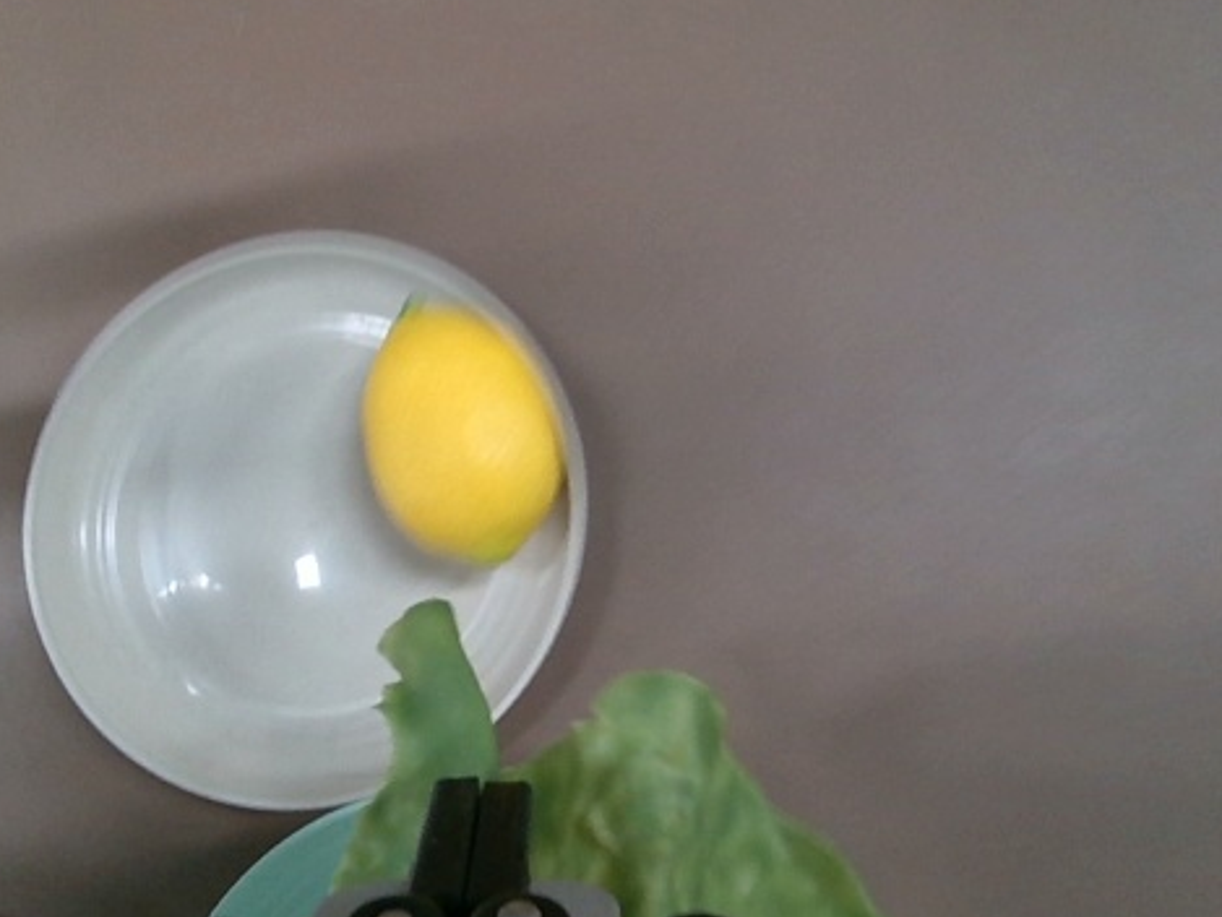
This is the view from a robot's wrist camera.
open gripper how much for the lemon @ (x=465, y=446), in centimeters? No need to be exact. 6 centimeters.
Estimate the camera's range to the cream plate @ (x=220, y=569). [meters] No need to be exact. 0.36 meters.
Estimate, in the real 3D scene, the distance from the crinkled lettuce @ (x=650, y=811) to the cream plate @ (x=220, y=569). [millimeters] 246 millimeters.
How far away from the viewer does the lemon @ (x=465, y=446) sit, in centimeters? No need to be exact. 30 centimeters.
